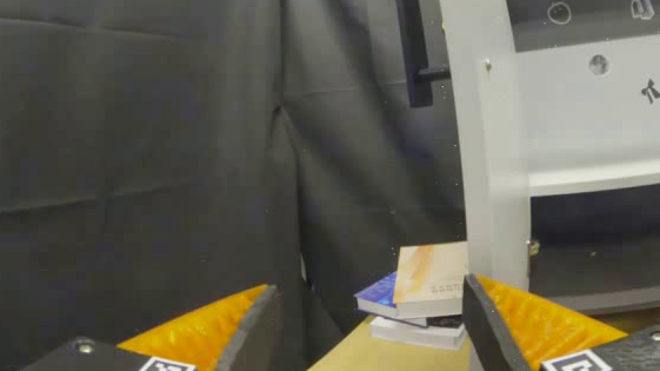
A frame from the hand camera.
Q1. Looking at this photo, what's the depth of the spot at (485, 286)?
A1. Approx. 16 cm.

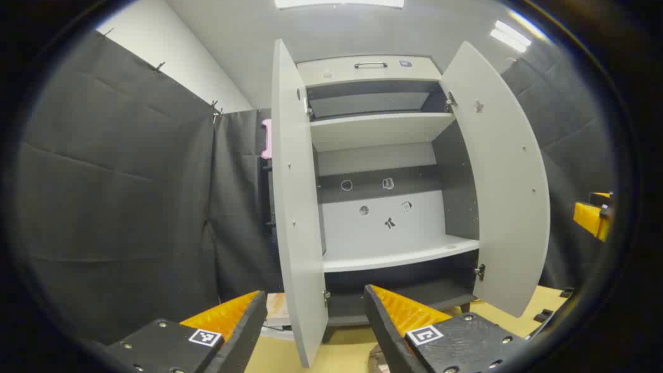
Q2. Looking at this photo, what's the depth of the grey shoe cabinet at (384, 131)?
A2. Approx. 68 cm.

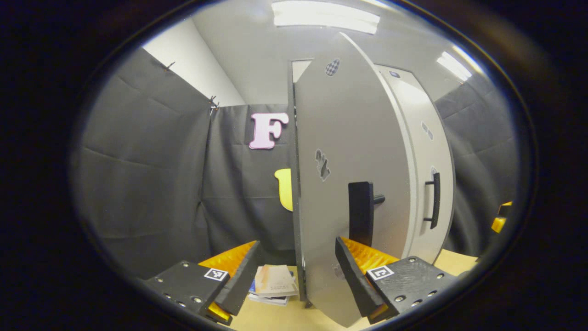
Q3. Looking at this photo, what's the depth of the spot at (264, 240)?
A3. Approx. 89 cm.

